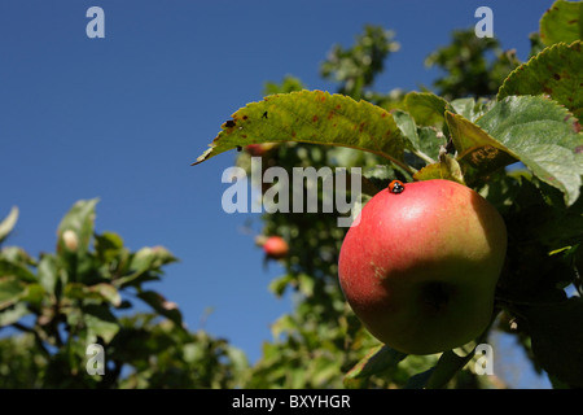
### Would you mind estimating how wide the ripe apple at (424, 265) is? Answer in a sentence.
In reality, the ripe apple at (424, 265) is 6.9 cm wide.

